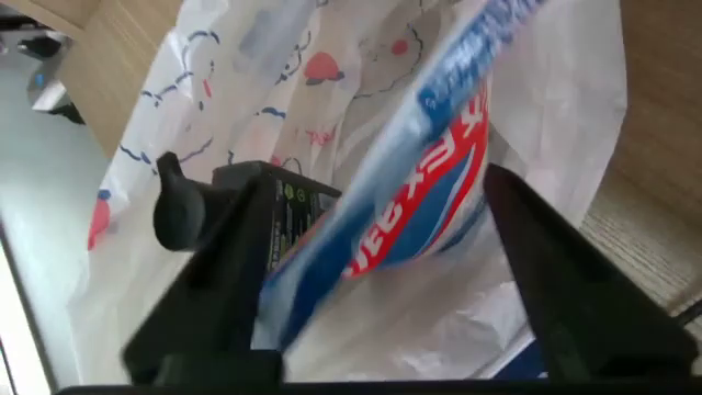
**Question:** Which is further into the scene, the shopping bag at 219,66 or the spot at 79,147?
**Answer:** The spot at 79,147, by depth.

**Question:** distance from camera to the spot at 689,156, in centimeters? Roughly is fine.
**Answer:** Close to 18 cm.

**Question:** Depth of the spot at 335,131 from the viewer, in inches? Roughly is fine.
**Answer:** About 11 in.

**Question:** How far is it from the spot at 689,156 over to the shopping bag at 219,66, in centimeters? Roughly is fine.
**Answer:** About 24 cm, straight-line.

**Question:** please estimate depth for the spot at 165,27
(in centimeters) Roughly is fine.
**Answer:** Approximately 38 cm.

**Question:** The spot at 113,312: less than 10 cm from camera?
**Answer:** no

